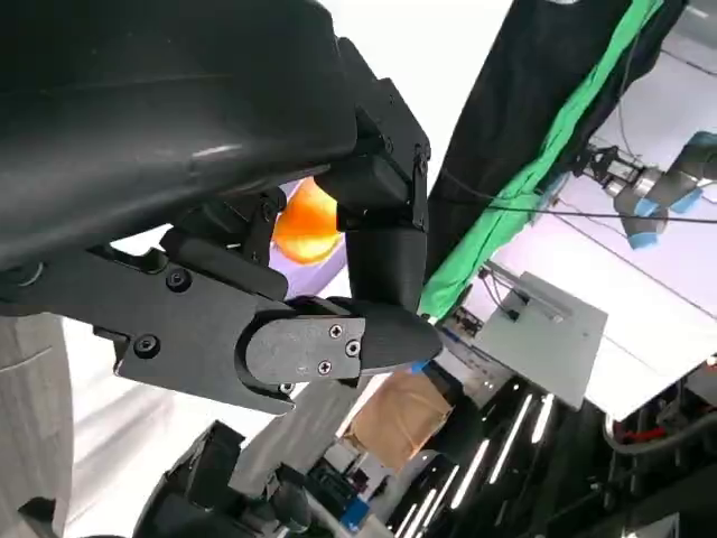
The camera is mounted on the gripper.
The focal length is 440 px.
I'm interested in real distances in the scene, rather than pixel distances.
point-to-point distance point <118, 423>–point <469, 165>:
0.71 metres.
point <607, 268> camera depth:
1.97 metres.
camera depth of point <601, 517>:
3.35 metres.
